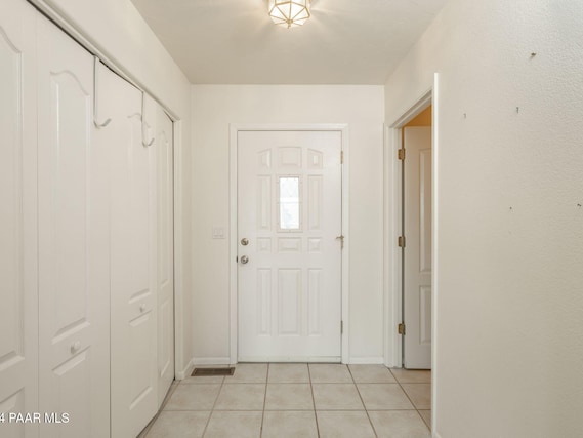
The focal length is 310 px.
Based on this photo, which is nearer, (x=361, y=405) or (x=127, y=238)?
(x=127, y=238)

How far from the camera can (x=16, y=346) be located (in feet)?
3.33

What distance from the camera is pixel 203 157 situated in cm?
273

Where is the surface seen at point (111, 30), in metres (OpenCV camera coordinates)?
(-0.85, -0.89, 1.49)

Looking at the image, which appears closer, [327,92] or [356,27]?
[356,27]

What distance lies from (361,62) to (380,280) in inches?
70.0

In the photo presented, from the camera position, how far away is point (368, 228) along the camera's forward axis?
2.73 m

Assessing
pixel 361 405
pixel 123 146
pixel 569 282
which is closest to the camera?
pixel 569 282

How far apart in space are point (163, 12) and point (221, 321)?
2.26m

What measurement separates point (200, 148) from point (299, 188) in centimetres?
93

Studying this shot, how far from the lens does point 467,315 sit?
144 centimetres

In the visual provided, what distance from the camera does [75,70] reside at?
51.2 inches

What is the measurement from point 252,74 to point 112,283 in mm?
1856

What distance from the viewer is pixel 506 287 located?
1.17 meters

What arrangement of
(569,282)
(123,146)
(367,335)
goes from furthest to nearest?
(367,335) > (123,146) > (569,282)

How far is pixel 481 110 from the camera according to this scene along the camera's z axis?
135 cm

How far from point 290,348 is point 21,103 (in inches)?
96.8

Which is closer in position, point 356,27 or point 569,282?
point 569,282

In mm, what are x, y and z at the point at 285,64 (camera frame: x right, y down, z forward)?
(-45, -1162, 2343)

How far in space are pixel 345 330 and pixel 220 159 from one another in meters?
1.85

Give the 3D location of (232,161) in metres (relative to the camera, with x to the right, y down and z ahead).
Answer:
(-0.52, -0.50, 2.72)

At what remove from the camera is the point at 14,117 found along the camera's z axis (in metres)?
1.01

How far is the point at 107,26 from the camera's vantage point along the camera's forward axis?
145 cm
